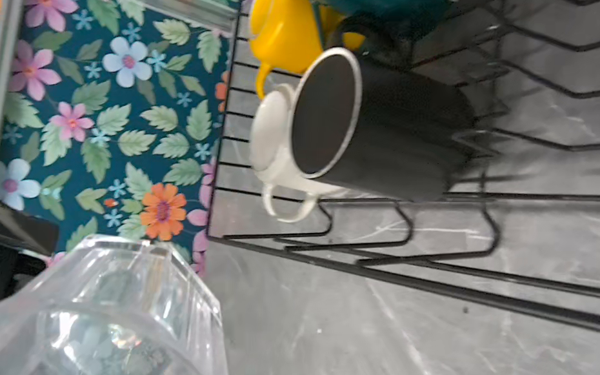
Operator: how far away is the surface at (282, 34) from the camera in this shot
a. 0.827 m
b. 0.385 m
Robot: b
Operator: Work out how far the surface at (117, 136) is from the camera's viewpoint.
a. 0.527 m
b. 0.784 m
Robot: b
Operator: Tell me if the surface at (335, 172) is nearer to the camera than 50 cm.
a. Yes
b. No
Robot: a
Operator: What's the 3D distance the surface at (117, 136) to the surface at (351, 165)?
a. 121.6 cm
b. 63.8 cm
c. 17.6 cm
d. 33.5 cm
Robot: b
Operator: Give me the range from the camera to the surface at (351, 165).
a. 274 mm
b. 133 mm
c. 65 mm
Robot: a
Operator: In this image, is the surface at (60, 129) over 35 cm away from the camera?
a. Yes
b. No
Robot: a
